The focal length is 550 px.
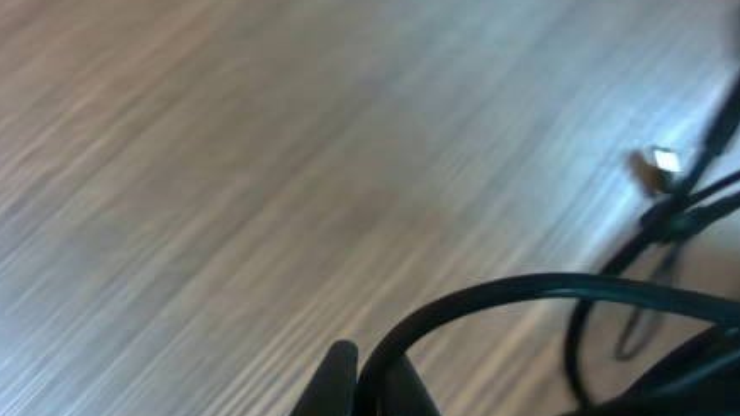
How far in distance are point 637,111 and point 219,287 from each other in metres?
0.258

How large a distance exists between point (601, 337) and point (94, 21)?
0.314 metres

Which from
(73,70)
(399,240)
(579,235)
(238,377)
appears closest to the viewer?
(73,70)

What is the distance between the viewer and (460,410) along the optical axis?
29.7cm

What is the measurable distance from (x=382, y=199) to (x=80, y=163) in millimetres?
142

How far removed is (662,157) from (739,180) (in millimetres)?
62

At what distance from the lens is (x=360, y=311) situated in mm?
281

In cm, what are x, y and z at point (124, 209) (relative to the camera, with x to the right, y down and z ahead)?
(-11.1, 0.1, 25.1)

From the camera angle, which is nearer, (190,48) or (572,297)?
(190,48)

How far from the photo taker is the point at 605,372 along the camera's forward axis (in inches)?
12.66

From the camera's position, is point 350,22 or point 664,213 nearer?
point 350,22

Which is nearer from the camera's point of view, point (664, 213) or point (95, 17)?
point (95, 17)

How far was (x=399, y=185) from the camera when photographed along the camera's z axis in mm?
286

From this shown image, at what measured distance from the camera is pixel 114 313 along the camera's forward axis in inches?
9.85

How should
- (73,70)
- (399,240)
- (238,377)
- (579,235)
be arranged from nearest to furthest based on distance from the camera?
(73,70) → (238,377) → (399,240) → (579,235)

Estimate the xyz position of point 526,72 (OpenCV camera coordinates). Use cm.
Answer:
(8.8, -7.6, 30.5)

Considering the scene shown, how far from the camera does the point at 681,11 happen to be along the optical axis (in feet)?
1.096

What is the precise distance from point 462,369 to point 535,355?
4.4 centimetres

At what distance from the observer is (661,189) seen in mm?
331

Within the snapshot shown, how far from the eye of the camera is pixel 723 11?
343mm

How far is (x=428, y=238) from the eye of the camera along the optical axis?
0.953ft

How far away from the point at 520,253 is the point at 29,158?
24.6 cm

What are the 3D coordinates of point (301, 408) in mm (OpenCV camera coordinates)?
(-9, 25, 70)
